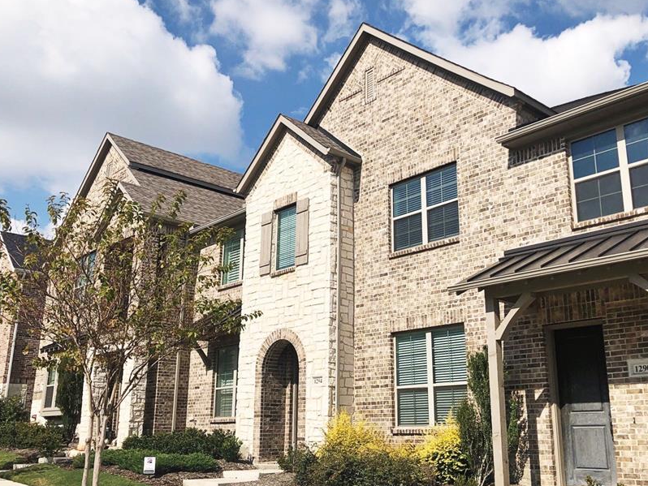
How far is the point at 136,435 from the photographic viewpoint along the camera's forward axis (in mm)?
19403

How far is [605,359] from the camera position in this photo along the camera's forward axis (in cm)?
1115

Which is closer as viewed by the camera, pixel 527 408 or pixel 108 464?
pixel 527 408

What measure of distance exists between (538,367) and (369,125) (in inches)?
303

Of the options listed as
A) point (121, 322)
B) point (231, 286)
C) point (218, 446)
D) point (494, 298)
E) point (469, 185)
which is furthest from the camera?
point (231, 286)

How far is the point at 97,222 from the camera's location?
31.2ft

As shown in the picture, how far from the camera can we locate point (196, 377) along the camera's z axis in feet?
65.9

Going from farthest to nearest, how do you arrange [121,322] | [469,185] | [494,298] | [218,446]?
[218,446]
[469,185]
[494,298]
[121,322]

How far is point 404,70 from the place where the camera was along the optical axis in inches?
634

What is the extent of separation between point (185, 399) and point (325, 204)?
8405mm

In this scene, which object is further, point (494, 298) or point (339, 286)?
point (339, 286)

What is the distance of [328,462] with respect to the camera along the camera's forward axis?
12287 mm

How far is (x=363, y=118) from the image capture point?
16917 mm

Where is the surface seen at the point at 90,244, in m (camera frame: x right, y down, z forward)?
(-3.20, 0.02, 9.29)

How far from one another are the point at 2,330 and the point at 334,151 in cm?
2274

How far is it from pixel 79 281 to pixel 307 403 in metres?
7.26

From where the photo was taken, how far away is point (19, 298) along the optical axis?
8.57 metres

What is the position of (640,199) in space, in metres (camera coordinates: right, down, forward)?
(5.45, -0.74, 11.25)

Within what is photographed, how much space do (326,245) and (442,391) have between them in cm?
448

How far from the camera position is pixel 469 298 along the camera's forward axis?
13.2m

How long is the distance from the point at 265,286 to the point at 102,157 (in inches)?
497

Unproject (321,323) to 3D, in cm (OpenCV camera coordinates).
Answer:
(-6, 186, 1537)

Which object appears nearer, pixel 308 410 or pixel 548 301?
pixel 548 301
